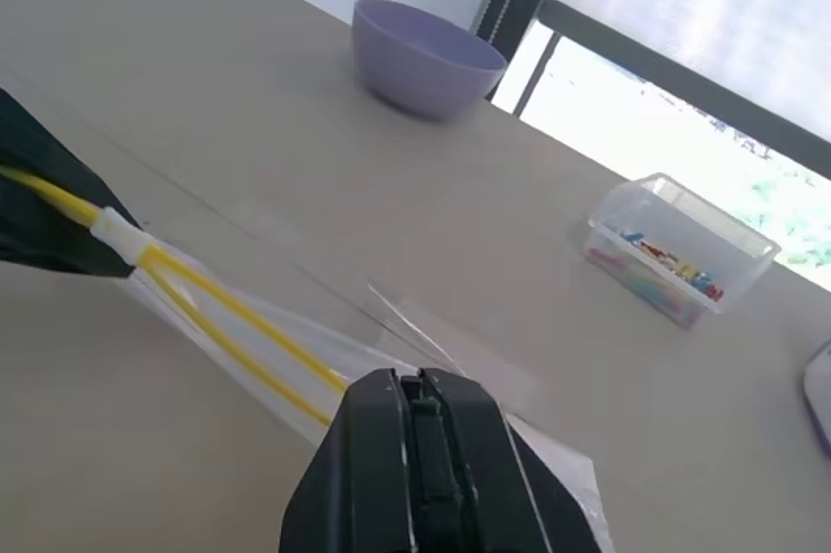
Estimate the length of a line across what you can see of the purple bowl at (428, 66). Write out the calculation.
Physical size ≈ 11.8 cm
Edges: (352, 33), (487, 92)
Size in pixels = √((487 - 352)² + (92 - 33)²) = 147 px
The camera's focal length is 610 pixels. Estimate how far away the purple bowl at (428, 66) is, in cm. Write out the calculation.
Distance from the camera = focal length × physical size / size in pixels = 610 × 11.8 / 147 = 49.0 cm
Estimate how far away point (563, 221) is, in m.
0.445
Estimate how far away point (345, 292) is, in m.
0.292
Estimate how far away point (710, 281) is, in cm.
41.7
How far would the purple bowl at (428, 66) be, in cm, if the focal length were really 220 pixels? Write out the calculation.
Distance from the camera = focal length × physical size / size in pixels = 220 × 11.8 / 147 = 17.7 cm
